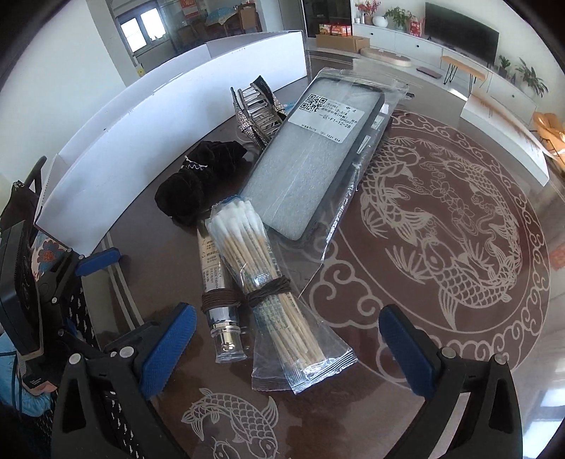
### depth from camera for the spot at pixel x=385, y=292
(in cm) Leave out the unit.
14.2

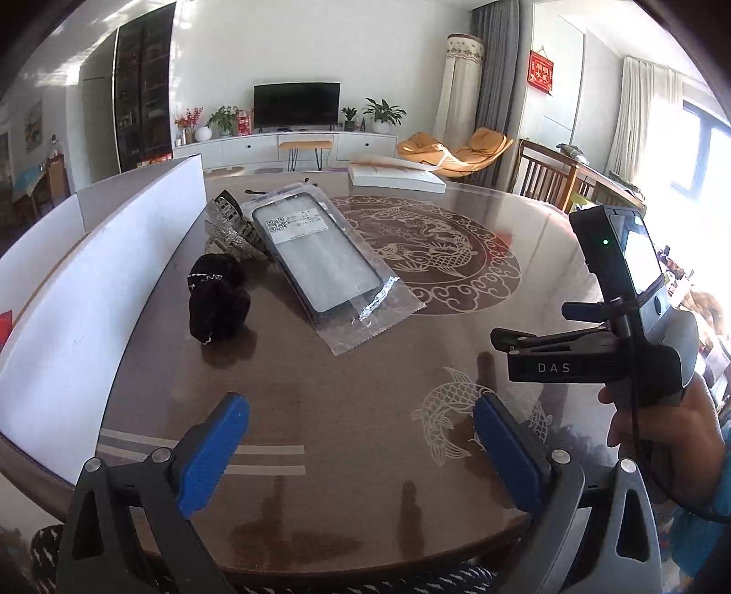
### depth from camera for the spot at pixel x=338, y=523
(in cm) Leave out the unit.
12.1

